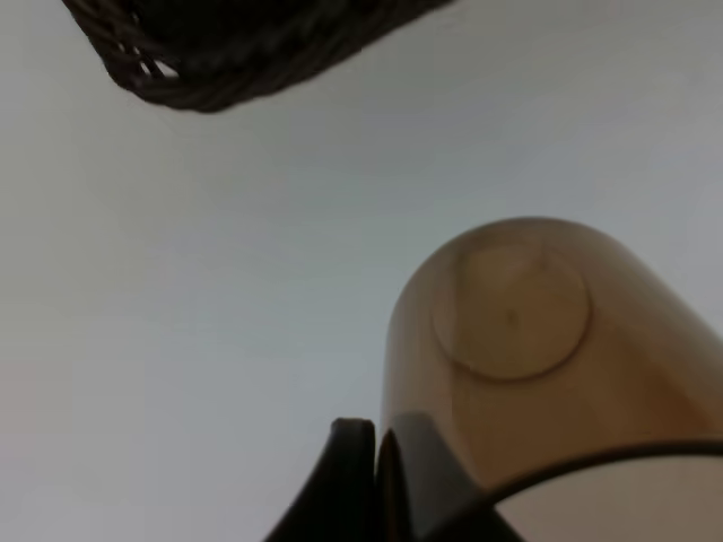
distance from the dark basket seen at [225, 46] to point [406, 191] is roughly one hundred twenty-four millimetres
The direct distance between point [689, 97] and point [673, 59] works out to sixteen millimetres.
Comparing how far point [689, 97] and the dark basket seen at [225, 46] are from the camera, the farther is point [689, 97].
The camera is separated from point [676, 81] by two hundred seventy-one millimetres.
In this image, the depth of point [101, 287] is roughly three hundred thirty-two millimetres.
